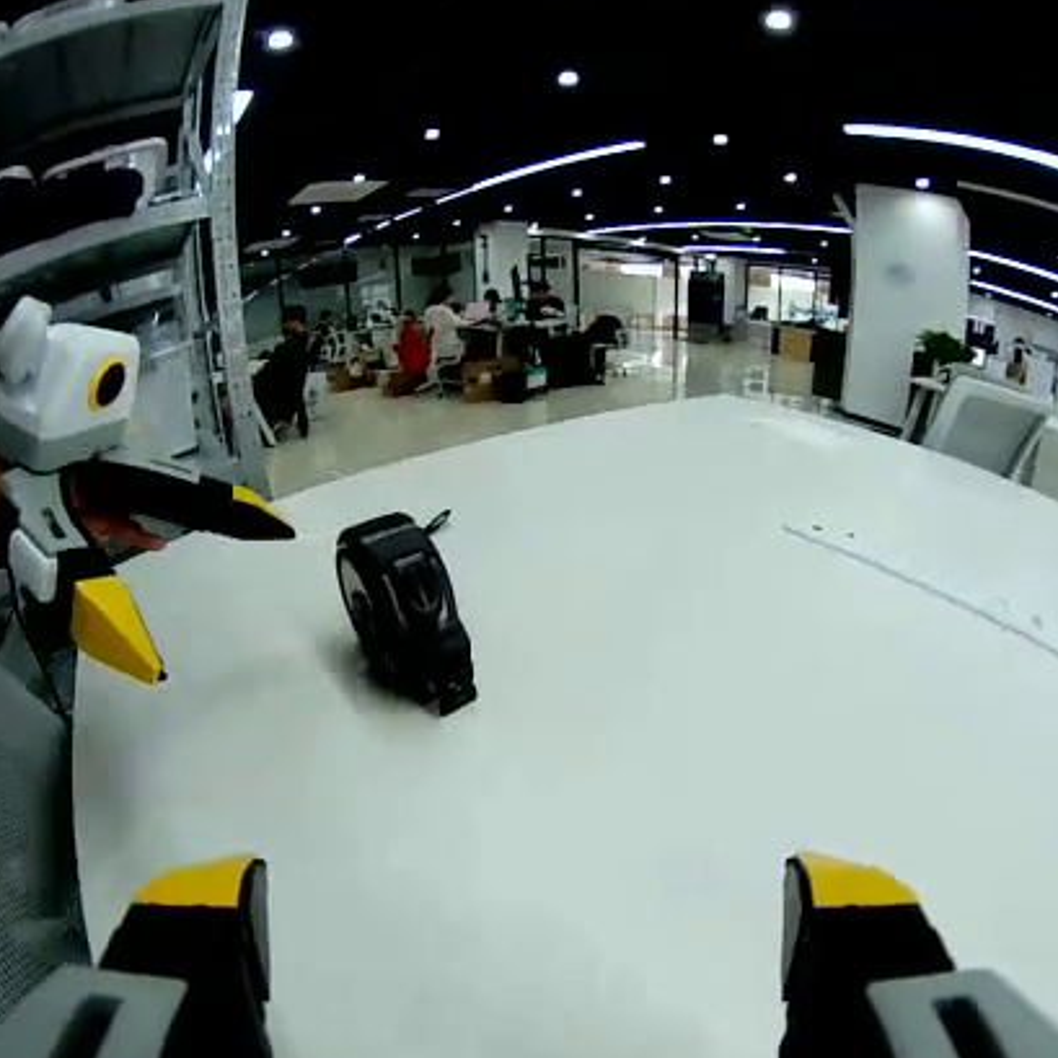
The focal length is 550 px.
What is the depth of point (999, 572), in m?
0.39
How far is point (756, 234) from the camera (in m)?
4.55
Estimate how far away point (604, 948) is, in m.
0.17
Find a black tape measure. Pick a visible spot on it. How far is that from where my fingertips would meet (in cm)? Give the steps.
Where the fingertips would meet: at (547, 856), depth ≈ 12.5 cm
Black tape measure: at (394, 575), depth ≈ 26.8 cm
Forward = object depth − fingertip depth = 26.8 − 12.5 = 14.3 cm
Right of the fingertips ≈ -7.2 cm
Down from the fingertips ≈ -7.7 cm
Total distance = √(forward² + right² + down²) = √(14.3² + (-7.2)² + (-7.7)²) = 17.8 cm
